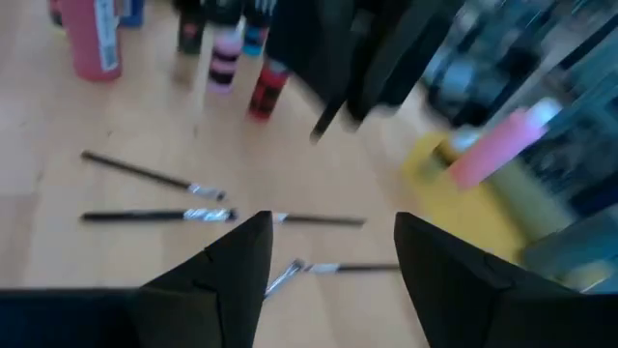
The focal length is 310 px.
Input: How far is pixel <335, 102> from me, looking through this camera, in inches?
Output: About 4.2 inches.
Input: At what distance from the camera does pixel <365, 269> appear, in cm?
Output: About 35.0 centimetres.
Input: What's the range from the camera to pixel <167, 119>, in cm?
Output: About 36.9 centimetres.
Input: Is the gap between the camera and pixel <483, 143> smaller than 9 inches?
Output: Nope.
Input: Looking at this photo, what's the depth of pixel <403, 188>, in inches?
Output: About 18.1 inches.
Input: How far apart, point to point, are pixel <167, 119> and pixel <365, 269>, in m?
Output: About 0.287 metres.
